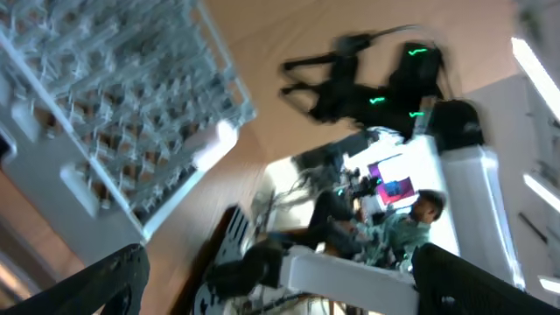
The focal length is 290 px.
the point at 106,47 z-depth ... 45.5 centimeters
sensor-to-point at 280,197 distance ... 293.2 centimeters
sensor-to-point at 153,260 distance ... 42.9 centimeters
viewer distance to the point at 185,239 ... 50.6 centimeters
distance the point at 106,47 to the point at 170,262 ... 36.1 centimeters
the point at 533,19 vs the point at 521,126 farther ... The point at 521,126
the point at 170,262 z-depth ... 45.6 centimeters
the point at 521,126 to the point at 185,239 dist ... 398.6 centimeters
